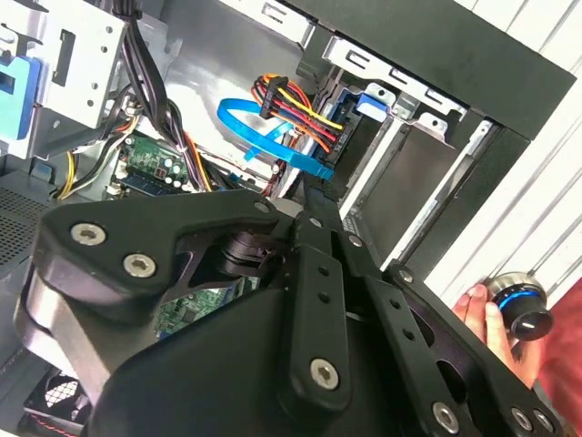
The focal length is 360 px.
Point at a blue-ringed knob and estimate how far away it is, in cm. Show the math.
Position in the image: (520, 305)
Edges: (502, 314), (545, 291)
Apparent span = √((545 − 502)² + (314 − 291)²) = 49 px
Actual span ≈ 5.9 cm
Distance = focal length × actual span / apparent span = 360 × 5.9 / 49 = 43.3 cm
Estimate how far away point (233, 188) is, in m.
0.316
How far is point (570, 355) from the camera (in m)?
0.537
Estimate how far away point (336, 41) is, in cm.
18.0
